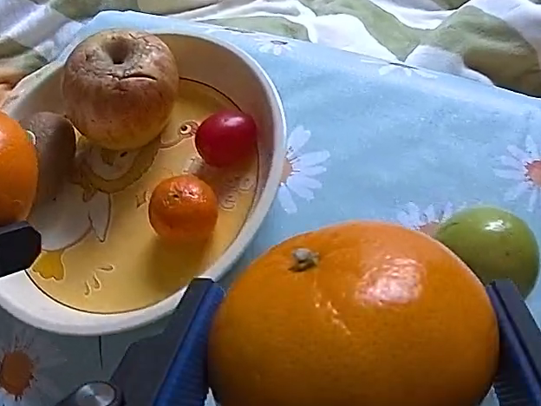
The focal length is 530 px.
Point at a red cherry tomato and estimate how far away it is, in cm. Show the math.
Position in the image: (224, 138)
Edges: (195, 138), (256, 138)
Apparent size = 256 - 195 = 61 px
Real size ≈ 3.3 cm
Distance = focal length * real size / apparent size = 530 * 3.3 / 61 = 28.7 cm
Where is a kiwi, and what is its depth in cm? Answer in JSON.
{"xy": [55, 138], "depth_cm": 28.2}
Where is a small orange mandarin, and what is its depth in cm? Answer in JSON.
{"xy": [354, 345], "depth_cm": 8.3}
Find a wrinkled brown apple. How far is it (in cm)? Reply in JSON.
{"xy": [118, 75], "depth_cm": 26.3}
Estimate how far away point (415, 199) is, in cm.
28.6
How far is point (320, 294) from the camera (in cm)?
9.0
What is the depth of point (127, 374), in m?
0.081
